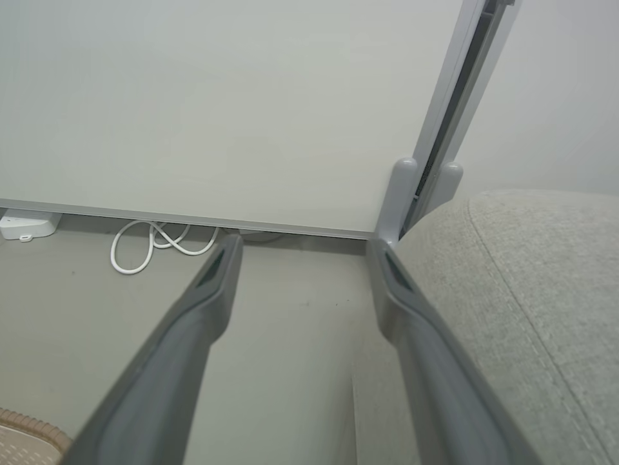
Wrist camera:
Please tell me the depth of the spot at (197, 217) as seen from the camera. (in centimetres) 59.9 cm
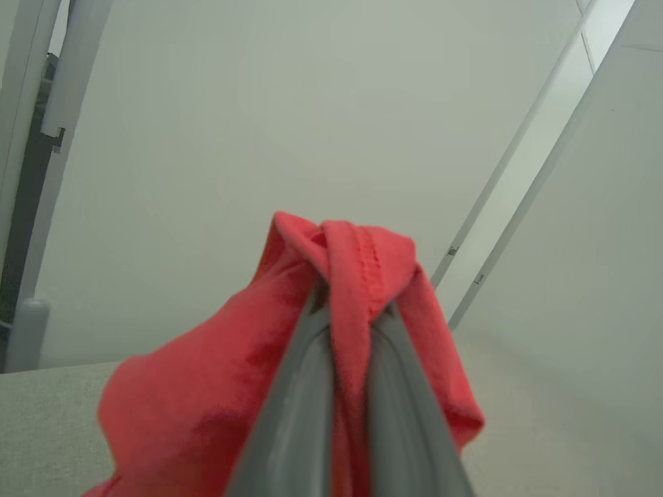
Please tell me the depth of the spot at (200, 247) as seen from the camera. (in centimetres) 61.4 cm
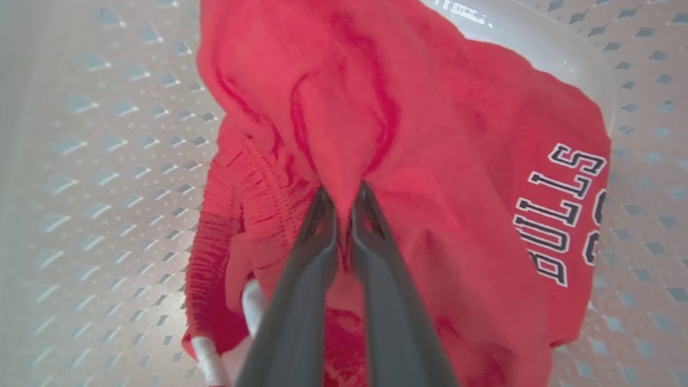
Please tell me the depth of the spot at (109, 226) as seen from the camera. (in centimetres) 13.0 cm
